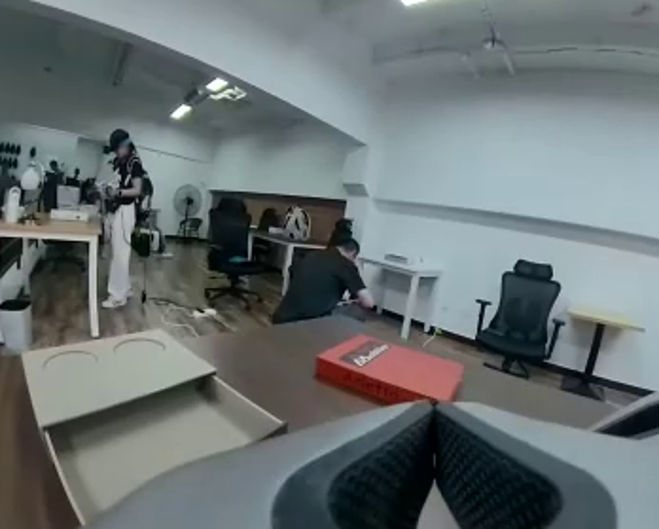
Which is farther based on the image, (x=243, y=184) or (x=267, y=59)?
(x=243, y=184)

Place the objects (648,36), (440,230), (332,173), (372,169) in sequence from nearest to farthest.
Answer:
(648,36), (440,230), (372,169), (332,173)

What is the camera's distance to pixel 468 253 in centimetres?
262.8

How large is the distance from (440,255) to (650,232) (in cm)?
205.5

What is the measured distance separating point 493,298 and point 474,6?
277.6cm

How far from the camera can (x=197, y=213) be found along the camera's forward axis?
6.059 m

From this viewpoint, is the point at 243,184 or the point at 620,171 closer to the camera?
the point at 620,171

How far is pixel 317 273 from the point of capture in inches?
73.09

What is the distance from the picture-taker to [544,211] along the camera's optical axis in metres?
2.009

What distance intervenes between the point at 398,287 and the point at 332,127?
1.945 metres

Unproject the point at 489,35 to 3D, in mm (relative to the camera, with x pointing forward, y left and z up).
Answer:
(1958, -1328, 2222)

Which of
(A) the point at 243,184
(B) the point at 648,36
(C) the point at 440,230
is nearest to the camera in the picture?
(B) the point at 648,36

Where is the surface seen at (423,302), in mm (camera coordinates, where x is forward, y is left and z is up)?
(3021, -1017, -428)

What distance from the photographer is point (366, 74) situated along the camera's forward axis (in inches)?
117.66

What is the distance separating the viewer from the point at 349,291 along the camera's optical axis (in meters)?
1.926

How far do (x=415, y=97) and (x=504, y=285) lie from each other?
2.423 meters

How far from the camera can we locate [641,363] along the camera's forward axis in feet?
4.531

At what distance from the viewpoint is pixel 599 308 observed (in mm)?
1688

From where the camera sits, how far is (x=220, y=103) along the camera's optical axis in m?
4.911

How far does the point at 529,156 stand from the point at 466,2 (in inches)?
60.21

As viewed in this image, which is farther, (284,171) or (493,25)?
(284,171)

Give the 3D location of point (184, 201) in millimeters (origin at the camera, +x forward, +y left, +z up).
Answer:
(5813, 2955, 1220)

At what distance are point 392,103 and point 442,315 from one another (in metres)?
2.640
